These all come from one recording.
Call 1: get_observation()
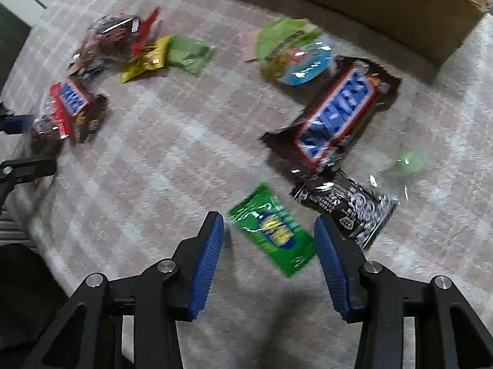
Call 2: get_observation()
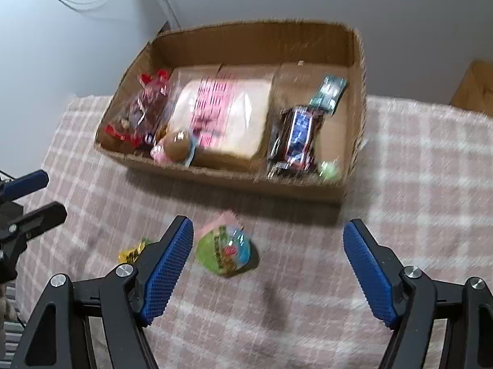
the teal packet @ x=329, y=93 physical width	26mm
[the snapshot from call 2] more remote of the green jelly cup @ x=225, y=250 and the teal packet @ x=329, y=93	the teal packet
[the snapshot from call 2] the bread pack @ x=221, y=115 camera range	218mm
